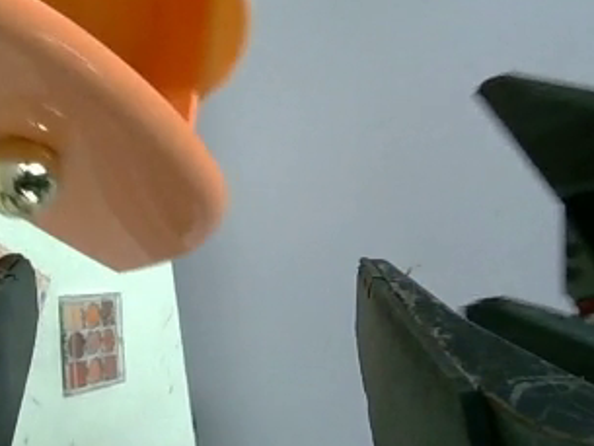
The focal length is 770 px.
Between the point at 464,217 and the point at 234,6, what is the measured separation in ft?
1.510

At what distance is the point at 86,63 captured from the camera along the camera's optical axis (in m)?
0.167

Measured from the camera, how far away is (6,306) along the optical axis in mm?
126

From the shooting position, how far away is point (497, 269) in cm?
68.2

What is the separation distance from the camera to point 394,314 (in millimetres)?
117

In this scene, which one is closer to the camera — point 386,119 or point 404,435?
point 404,435

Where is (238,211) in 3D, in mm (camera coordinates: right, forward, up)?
(-58, 748, 12)

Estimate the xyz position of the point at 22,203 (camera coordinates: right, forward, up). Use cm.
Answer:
(-7.4, 19.9, 0.5)

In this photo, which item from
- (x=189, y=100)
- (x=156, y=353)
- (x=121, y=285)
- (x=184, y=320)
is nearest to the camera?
(x=189, y=100)

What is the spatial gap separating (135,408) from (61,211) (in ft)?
1.368

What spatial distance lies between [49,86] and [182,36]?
12.5 centimetres

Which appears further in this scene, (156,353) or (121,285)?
(156,353)

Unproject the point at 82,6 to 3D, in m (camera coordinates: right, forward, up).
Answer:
(-0.079, 0.273, 0.080)

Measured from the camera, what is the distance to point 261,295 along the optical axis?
0.750m

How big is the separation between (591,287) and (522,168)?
0.399 meters

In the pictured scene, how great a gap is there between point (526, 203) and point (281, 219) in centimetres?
22.0

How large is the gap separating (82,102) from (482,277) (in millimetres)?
554

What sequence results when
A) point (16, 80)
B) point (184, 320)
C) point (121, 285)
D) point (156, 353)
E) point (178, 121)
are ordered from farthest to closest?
point (184, 320) → point (156, 353) → point (121, 285) → point (178, 121) → point (16, 80)

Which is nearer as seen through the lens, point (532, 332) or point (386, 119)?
point (532, 332)

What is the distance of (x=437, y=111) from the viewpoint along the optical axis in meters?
0.684

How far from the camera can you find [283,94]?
724mm

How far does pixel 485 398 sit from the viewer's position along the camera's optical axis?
8.3 centimetres

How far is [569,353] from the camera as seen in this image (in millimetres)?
204
